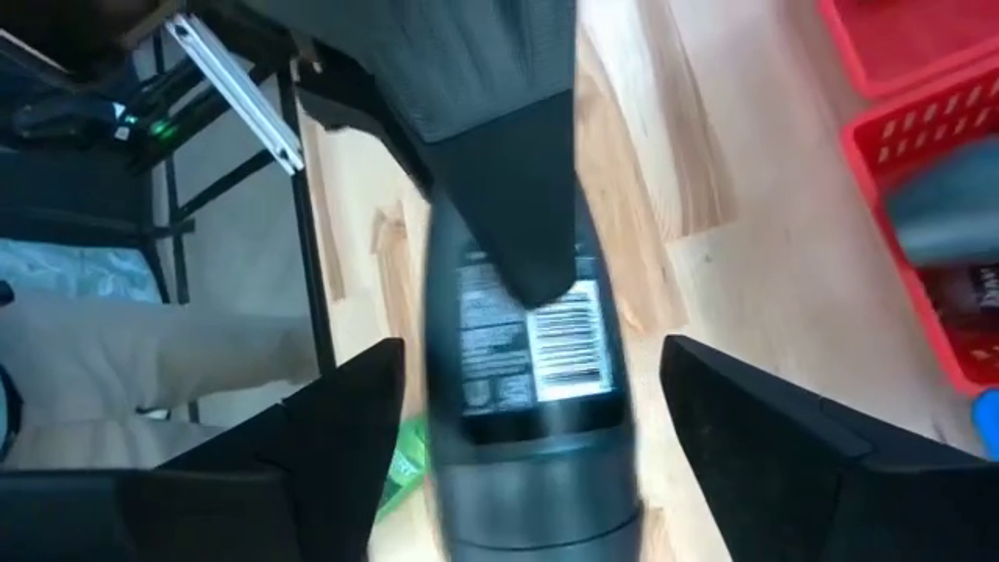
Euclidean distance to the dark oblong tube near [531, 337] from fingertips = 1.7 centimeters.
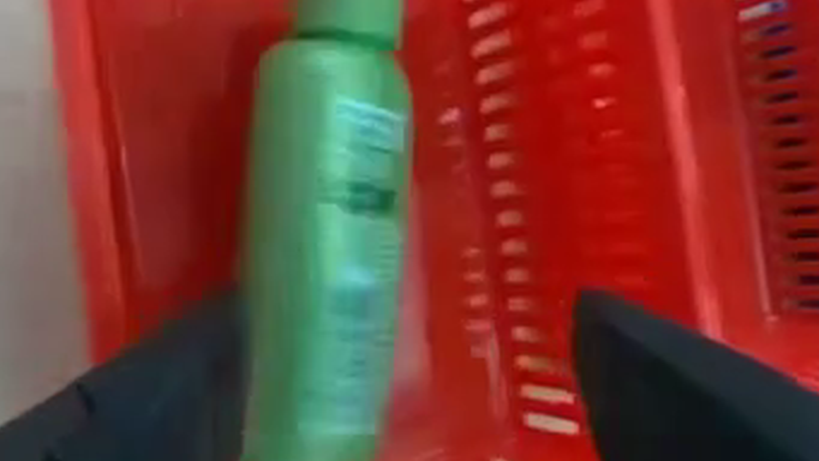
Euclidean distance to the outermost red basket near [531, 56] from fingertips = 9.1 centimeters.
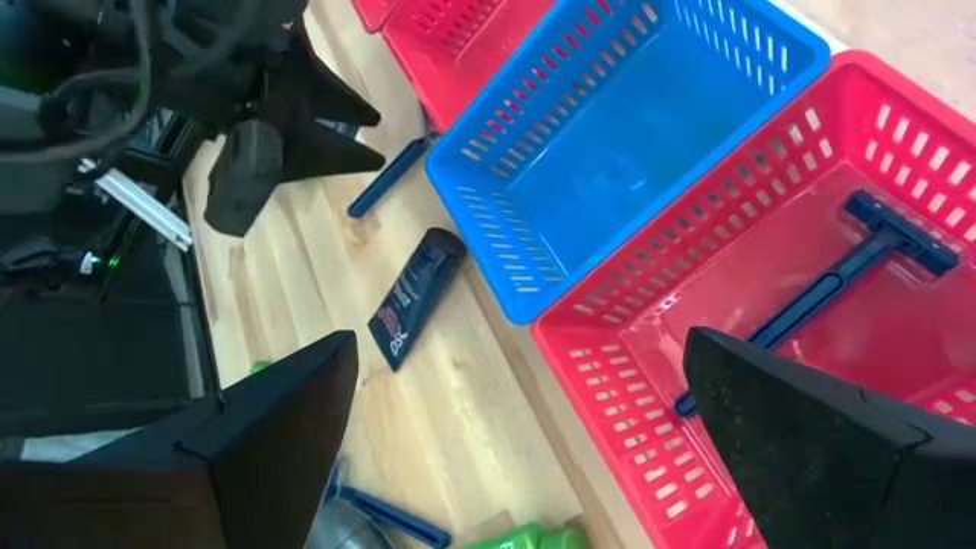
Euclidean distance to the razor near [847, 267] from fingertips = 14.9 centimeters.
